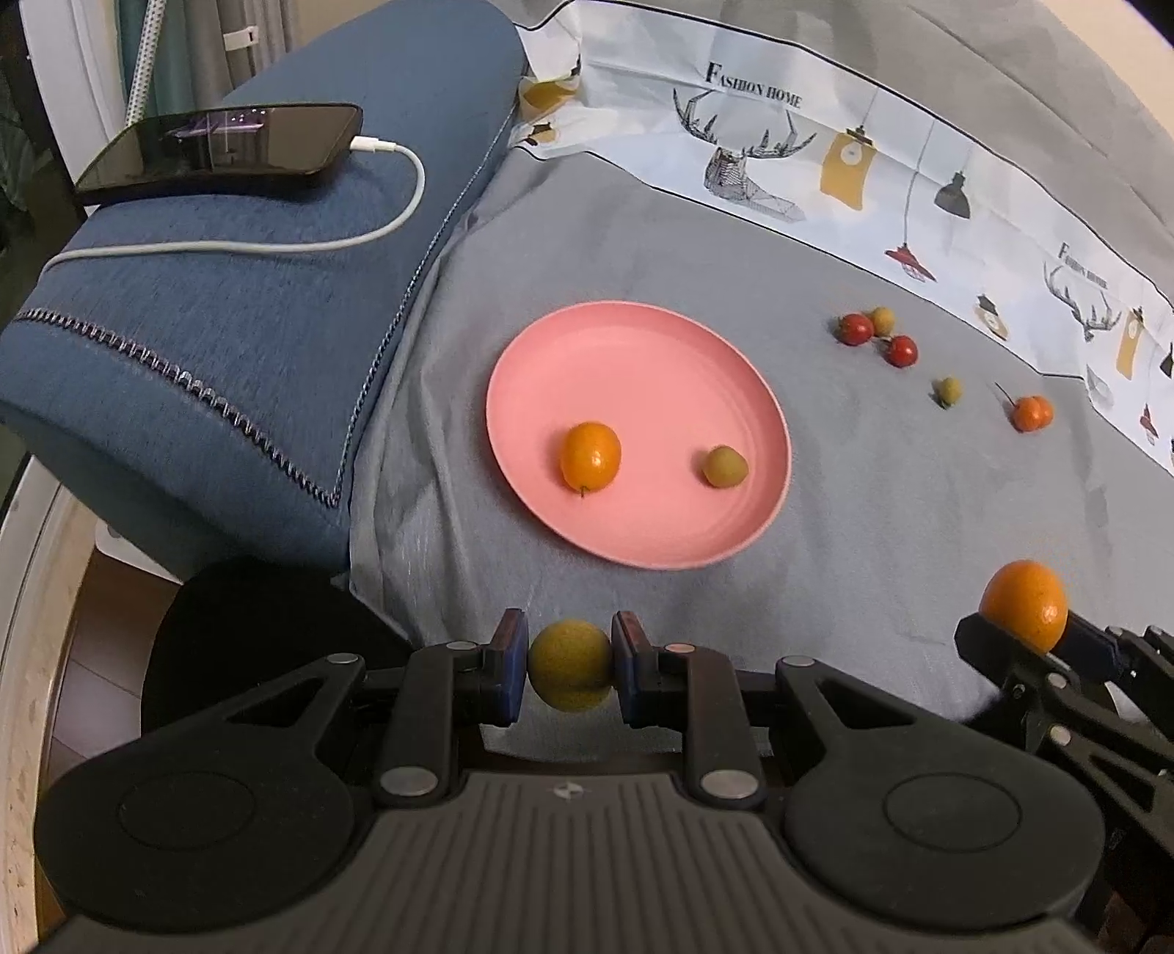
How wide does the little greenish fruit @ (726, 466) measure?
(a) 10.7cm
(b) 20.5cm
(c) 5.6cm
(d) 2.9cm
d
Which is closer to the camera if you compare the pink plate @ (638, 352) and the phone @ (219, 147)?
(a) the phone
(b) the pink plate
a
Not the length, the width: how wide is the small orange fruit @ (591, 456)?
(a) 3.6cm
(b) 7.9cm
a
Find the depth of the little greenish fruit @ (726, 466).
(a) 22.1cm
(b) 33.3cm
b
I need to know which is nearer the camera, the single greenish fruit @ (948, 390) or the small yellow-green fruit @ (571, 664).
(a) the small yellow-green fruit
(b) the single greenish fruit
a
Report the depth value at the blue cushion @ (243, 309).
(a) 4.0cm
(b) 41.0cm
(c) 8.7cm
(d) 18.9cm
d
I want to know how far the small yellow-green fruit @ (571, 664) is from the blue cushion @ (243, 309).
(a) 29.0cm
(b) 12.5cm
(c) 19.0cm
c
